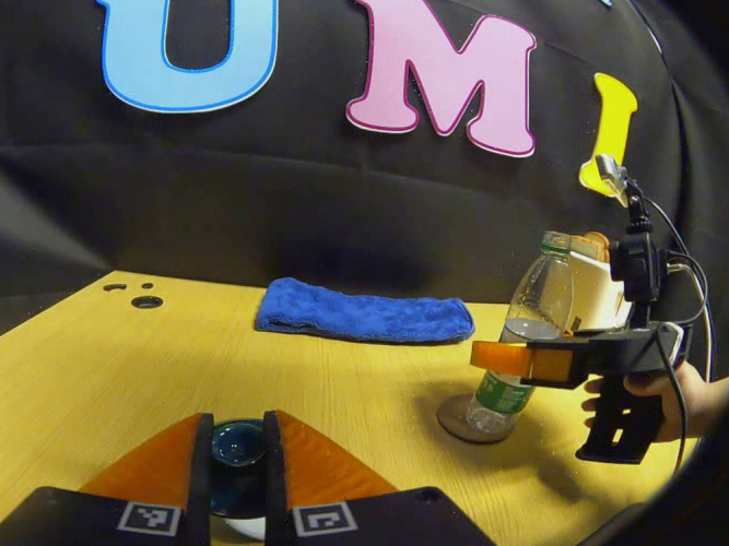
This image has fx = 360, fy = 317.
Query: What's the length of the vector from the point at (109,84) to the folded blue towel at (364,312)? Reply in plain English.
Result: That's roughly 0.607 m.
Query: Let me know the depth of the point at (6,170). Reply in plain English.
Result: That's 0.380 m.
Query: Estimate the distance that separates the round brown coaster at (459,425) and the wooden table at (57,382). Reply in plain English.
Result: roughly 0.446 m
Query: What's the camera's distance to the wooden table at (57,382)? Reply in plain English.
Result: About 0.256 m.
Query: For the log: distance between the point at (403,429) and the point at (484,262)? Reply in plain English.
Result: They're about 0.437 m apart.
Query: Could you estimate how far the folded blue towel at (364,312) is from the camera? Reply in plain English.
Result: 0.579 m, roughly.
